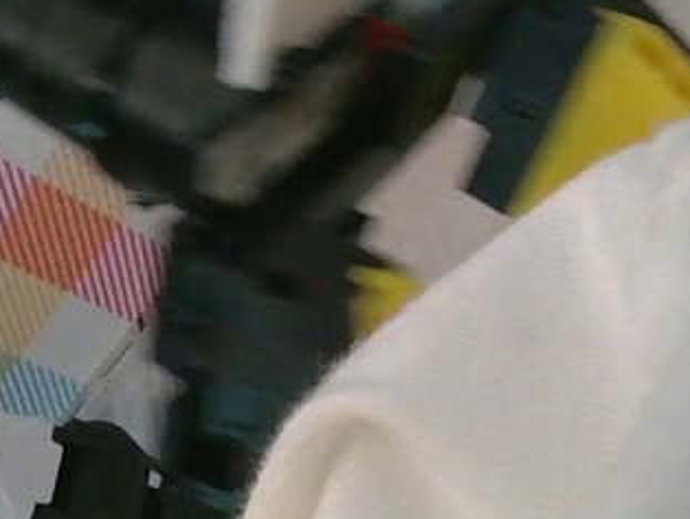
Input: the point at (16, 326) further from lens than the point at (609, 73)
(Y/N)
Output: Y
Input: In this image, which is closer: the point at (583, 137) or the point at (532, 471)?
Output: the point at (532, 471)
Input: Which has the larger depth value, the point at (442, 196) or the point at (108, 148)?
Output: the point at (442, 196)
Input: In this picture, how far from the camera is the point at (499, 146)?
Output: 8.8 in
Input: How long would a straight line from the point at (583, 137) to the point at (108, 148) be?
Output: 4.4 in
